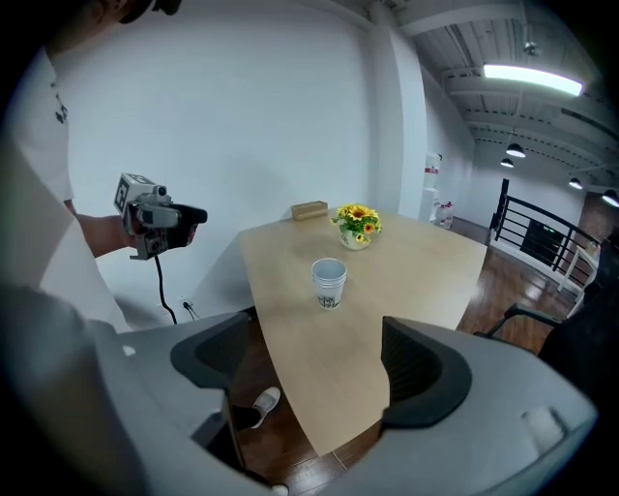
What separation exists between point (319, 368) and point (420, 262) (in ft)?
1.574

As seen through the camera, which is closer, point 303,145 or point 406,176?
point 303,145

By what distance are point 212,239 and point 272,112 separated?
0.870 meters

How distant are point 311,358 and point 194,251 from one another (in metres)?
0.950

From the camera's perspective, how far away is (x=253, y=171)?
2.603 ft

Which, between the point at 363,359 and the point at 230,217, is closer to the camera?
the point at 363,359

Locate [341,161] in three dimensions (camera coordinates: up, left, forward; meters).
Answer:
(0.658, -0.239, 1.029)

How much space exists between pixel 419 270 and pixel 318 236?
1.472 feet

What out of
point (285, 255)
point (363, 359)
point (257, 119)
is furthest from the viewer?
point (257, 119)

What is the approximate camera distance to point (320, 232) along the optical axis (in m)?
0.746

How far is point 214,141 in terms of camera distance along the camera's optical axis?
2.032 ft

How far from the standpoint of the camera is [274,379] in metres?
0.734

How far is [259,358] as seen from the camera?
33.81 inches

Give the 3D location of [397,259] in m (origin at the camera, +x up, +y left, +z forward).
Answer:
(-0.048, -0.318, 0.487)

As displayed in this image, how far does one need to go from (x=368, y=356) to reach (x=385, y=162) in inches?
56.79

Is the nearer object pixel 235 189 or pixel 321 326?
pixel 321 326

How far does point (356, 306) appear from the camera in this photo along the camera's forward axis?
33.6 centimetres

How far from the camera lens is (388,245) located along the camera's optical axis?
0.576 metres

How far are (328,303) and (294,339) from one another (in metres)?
0.109

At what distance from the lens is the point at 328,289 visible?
0.296 metres

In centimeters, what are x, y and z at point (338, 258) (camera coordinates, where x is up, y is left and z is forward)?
(-4.5, -9.9, 53.0)

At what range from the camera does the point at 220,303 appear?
100.8 cm

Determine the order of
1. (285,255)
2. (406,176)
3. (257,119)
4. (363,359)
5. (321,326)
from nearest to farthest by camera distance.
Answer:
(363,359), (321,326), (285,255), (257,119), (406,176)
